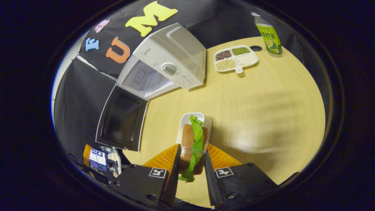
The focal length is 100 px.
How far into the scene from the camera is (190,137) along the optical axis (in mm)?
118

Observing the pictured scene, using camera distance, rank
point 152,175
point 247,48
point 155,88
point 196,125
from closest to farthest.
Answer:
1. point 152,175
2. point 196,125
3. point 247,48
4. point 155,88

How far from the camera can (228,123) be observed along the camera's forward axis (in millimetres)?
214

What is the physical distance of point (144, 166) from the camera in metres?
0.06

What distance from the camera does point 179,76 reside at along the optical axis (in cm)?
28.1

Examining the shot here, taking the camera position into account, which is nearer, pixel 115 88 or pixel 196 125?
pixel 196 125

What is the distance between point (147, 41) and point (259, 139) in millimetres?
365

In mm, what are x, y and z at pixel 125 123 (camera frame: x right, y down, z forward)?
(-350, 101, 427)

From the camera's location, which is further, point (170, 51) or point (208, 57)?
point (208, 57)

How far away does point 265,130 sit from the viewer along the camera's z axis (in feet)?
0.48

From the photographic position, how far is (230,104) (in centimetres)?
23.0

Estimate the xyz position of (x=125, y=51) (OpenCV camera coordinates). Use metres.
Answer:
(-0.567, -0.577, 0.549)

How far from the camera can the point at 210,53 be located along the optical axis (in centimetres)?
37.4

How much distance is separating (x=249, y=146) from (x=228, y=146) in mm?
52

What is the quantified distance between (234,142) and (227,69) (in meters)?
0.25

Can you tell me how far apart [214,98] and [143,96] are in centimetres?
42.4

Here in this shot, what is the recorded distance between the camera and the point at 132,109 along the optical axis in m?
0.46
